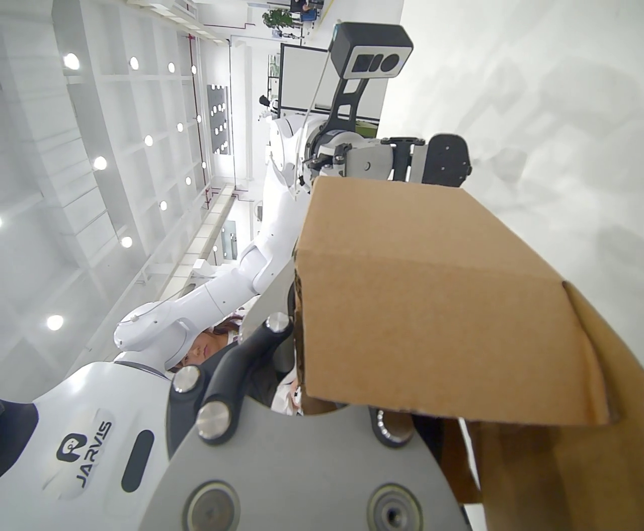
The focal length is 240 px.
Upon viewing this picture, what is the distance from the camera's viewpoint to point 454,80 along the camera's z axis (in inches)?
11.30

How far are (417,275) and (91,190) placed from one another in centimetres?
547.7

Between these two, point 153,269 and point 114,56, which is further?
point 153,269

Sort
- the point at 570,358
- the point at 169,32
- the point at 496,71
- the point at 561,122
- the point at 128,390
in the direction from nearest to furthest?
1. the point at 570,358
2. the point at 561,122
3. the point at 496,71
4. the point at 128,390
5. the point at 169,32

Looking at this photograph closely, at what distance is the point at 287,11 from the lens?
3.59 m

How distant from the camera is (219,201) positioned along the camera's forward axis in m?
6.20

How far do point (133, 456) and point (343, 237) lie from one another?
40.7cm

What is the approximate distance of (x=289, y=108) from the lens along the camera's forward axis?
1.34 meters

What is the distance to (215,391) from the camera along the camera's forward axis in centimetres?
6.1

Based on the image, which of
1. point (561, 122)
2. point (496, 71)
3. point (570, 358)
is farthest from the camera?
point (496, 71)

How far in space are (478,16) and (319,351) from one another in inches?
15.24

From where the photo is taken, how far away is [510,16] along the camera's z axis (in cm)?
20.2

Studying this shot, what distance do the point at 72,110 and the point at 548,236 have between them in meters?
5.52

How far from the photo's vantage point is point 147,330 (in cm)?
44.9

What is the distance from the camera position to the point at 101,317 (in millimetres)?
3901

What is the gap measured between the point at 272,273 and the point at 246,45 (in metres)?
6.07

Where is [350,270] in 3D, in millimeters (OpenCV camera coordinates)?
(9, 5, 66)

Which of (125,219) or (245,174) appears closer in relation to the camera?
(125,219)

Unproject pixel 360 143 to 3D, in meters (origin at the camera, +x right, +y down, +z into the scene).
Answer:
(0.045, -0.111, 0.244)

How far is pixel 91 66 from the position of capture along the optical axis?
3251 mm

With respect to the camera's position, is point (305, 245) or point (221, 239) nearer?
point (305, 245)

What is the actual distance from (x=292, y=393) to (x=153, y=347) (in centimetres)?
57.9

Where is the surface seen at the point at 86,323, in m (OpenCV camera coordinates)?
(-3.807, 1.202, 3.665)
